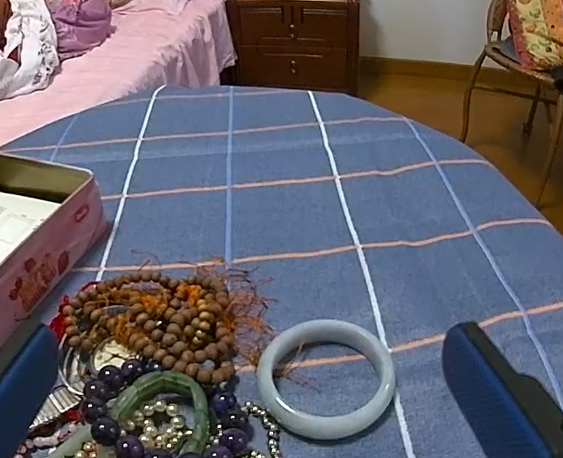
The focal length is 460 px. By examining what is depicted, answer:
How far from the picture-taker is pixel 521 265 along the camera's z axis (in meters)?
0.292

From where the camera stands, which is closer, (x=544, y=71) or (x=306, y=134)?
(x=306, y=134)

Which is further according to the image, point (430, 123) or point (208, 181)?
point (430, 123)

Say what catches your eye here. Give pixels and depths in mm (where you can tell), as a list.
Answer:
- pale jade bangle [327, 378]
- table [336, 193]: 376 mm
- green bracelet [158, 421]
- open pink tin [11, 321]
- chair [495, 52]: 1270 mm

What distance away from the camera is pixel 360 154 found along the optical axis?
41.7 cm

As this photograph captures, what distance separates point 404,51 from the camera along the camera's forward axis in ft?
6.873

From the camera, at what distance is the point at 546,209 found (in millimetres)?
1301

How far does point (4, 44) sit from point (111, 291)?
1.114 m

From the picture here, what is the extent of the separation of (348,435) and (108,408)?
11.8cm

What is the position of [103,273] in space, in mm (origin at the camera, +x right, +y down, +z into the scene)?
(-126, 33, 310)

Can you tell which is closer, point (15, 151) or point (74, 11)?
point (15, 151)

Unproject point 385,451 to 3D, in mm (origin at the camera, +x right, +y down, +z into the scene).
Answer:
(53, 110, 206)

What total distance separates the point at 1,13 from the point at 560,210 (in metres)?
1.791

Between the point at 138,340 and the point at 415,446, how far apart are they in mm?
156

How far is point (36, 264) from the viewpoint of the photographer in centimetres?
27.4

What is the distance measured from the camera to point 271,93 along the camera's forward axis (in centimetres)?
51.5

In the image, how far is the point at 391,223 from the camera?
343 millimetres

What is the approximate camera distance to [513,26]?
4.194ft
